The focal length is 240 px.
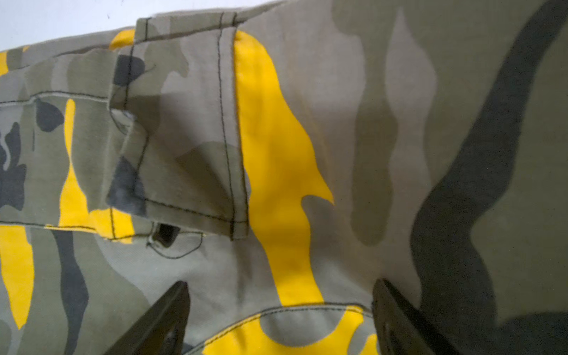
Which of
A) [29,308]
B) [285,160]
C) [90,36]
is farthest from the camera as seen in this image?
[29,308]

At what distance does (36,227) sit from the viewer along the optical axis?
0.152m

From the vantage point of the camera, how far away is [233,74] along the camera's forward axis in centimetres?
10.6

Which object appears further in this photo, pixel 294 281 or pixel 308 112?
pixel 294 281

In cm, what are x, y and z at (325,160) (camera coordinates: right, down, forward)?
(1.8, -0.7, 10.4)

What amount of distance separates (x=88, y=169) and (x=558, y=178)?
19.2 cm

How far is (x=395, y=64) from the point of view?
0.076 metres

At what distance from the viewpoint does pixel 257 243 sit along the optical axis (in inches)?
4.71

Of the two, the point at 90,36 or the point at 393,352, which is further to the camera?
the point at 90,36

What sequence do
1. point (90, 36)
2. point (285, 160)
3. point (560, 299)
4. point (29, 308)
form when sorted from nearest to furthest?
point (560, 299) < point (285, 160) < point (90, 36) < point (29, 308)

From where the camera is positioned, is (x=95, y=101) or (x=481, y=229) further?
(x=95, y=101)

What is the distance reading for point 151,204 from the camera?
97 millimetres

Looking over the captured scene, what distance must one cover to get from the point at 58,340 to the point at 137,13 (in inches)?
8.04

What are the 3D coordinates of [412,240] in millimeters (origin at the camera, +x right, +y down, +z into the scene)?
(47, 21, 89)

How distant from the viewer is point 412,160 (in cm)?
8.4

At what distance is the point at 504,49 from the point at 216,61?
10.2cm

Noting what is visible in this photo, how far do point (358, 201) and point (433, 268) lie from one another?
3.3cm

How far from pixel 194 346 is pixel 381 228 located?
4.38 inches

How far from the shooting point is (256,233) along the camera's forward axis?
11.8 centimetres

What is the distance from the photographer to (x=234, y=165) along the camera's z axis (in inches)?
4.45

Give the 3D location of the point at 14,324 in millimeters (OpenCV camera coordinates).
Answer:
(-191, 97, 171)

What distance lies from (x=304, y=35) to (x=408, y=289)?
9.9cm

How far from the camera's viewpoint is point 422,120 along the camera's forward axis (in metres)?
0.079
